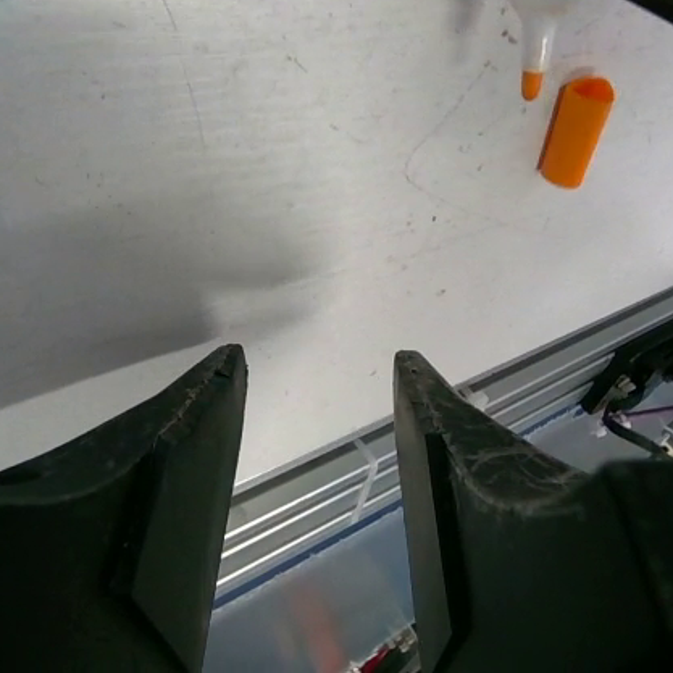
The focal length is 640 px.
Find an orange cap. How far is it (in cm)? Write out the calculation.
Pixel: (586, 99)
Endpoints: (554, 183), (594, 77)
Apparent size = √((594 − 554)² + (183 − 77)²) = 113 px
True size ≈ 3.1 cm
Distance from the camera = focal length × true size / apparent size = 640 × 3.1 / 113 = 17.6 cm
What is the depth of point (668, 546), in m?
0.035
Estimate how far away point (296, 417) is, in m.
0.210
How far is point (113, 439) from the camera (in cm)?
9.1
